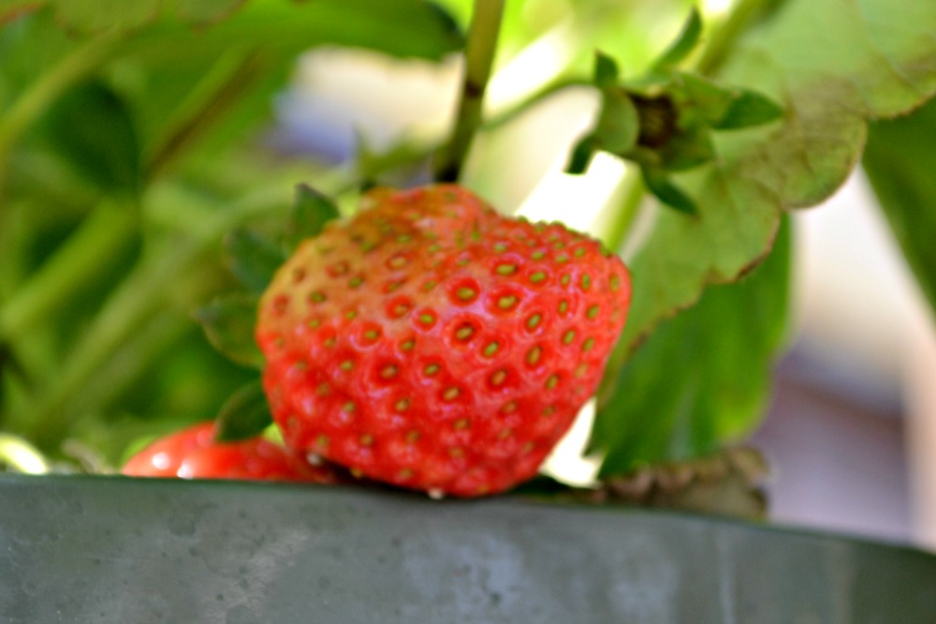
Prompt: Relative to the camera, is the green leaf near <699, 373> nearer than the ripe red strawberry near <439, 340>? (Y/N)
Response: N

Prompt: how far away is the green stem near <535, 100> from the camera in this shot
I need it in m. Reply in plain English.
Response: The green stem near <535, 100> sits about 0.159 meters away.

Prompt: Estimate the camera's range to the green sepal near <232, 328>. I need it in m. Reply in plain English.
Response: I'd say 0.149 meters.

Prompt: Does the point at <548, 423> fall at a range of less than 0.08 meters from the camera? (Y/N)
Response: N

